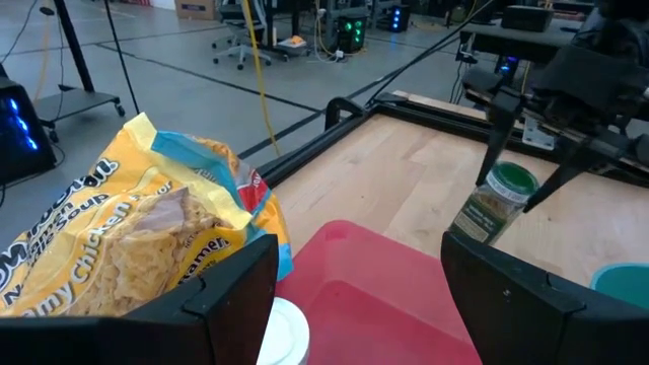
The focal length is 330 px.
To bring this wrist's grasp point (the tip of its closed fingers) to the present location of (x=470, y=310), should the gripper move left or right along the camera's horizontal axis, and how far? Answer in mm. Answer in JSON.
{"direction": "right", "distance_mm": 29}

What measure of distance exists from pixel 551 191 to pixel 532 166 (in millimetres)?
303

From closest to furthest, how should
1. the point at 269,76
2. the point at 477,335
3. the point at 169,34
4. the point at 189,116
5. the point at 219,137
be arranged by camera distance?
the point at 477,335
the point at 219,137
the point at 189,116
the point at 269,76
the point at 169,34

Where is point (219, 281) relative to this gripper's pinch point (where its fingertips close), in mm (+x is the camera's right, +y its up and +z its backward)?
(-34, -2, 38)

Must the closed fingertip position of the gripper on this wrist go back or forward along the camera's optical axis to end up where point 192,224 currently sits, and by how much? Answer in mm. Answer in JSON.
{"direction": "forward", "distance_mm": 56}

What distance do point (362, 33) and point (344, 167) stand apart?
485.2cm

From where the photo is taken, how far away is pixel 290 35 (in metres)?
4.61

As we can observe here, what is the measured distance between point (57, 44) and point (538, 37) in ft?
15.28

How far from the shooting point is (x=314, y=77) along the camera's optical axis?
3709 mm

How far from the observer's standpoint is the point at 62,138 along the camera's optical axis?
2.23 m

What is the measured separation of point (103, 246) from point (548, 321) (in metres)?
0.17

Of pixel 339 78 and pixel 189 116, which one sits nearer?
pixel 189 116

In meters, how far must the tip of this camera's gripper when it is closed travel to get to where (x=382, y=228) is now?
0.29

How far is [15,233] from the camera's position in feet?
4.90

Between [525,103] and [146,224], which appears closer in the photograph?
[146,224]

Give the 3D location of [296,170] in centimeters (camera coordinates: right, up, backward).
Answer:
(-4.5, 2.2, -48.3)

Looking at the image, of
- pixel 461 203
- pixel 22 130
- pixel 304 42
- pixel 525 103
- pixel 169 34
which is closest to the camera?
pixel 525 103

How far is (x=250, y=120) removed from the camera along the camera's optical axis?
104.59 inches

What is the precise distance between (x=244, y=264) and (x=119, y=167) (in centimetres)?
14.7

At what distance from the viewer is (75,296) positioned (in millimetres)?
154

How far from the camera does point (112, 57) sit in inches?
147.88

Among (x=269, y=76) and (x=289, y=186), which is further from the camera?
(x=269, y=76)

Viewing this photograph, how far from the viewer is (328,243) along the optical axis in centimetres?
29.8

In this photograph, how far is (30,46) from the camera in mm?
3536

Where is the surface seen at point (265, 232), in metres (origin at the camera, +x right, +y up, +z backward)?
(-0.034, -0.026, -0.180)

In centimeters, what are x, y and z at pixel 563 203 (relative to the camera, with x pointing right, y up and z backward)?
(33.7, -2.5, -46.5)

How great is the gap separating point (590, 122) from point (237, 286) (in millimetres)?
323
